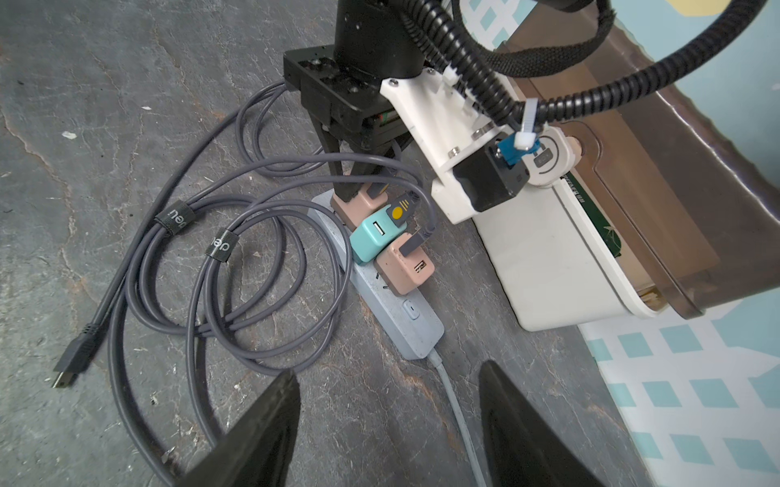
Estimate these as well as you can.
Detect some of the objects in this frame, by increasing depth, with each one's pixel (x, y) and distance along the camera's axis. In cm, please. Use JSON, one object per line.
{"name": "gray coiled cable", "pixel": [131, 288], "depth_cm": 19.1}
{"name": "teal USB charger", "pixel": [379, 229], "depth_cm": 22.5}
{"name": "white power strip", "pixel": [414, 328], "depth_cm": 25.4}
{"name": "white storage box", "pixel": [554, 268], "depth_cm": 29.6}

